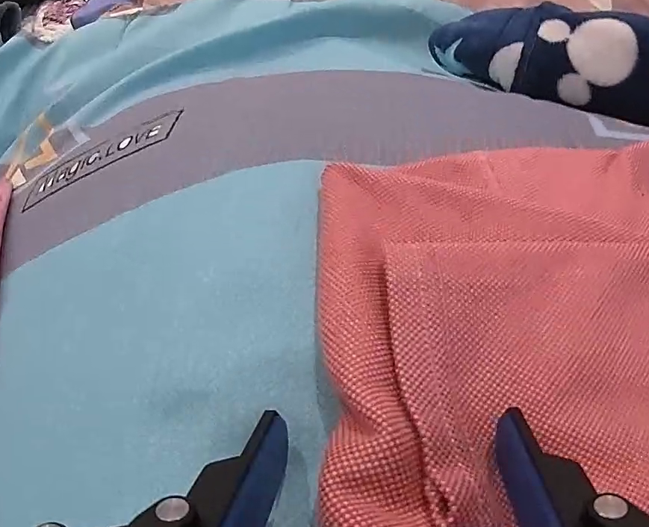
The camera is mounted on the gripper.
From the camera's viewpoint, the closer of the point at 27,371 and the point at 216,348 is the point at 216,348.
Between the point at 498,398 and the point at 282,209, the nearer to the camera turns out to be the point at 498,398.
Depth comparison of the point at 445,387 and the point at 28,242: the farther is the point at 28,242.
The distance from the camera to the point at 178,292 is 6.8 inches.
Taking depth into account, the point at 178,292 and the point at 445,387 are 4.2 inches apart.
